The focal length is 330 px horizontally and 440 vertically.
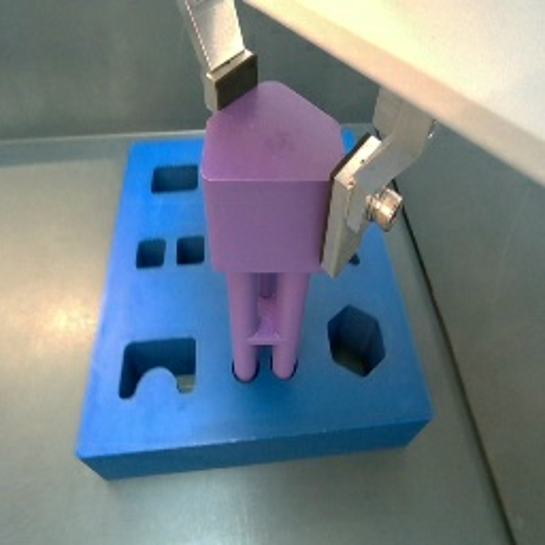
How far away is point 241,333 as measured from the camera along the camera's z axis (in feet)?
0.618

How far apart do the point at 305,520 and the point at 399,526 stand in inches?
2.59

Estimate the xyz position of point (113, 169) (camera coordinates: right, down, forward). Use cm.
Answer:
(-18.0, -9.1, 38.9)

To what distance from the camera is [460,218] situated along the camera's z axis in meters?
0.310

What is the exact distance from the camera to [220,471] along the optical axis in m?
0.244

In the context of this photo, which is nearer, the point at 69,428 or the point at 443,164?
the point at 69,428

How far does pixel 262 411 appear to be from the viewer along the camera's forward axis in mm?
215

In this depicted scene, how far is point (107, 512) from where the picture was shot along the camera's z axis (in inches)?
9.06

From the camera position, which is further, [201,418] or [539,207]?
[539,207]

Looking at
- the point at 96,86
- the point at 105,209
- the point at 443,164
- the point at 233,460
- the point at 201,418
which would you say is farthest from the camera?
the point at 96,86

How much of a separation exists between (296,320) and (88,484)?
0.596ft

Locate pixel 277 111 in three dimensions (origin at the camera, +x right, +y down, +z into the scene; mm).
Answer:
(5, -50, 137)

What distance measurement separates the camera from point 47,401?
0.264 meters

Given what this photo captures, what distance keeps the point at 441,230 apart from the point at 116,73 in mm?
377

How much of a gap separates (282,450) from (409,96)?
0.642 feet

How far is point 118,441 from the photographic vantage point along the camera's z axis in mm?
204

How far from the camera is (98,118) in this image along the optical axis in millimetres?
405

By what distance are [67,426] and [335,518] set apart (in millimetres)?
208

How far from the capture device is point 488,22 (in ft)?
0.206

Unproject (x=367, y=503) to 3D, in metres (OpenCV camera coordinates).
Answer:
(0.072, 0.125, 0.237)

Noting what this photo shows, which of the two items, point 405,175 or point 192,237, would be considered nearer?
point 192,237

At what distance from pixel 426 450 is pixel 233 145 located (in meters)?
0.234

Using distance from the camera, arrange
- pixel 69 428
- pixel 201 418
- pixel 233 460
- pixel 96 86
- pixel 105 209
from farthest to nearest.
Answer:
pixel 96 86 > pixel 105 209 > pixel 69 428 > pixel 233 460 > pixel 201 418
